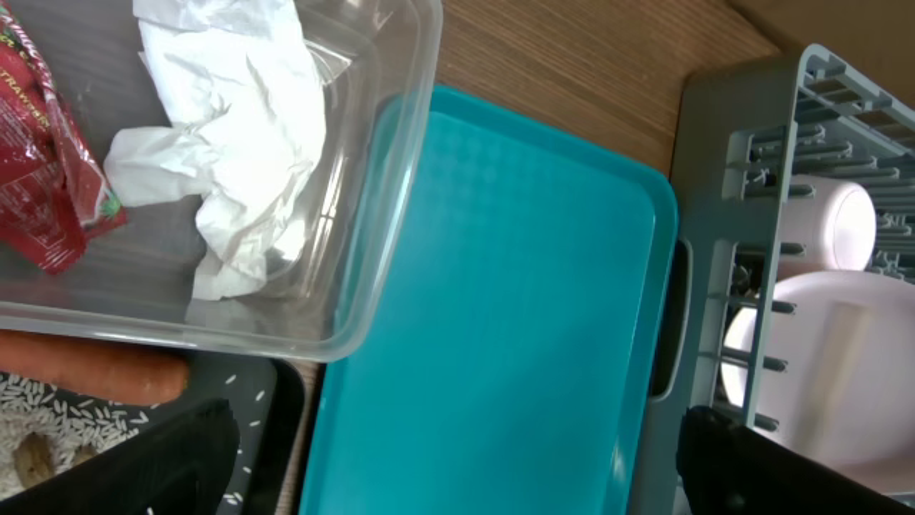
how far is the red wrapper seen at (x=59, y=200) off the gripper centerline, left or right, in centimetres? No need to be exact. 19 cm to the left
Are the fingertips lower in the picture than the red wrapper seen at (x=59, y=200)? yes
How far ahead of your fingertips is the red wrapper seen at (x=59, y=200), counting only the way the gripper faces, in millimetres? 133 mm
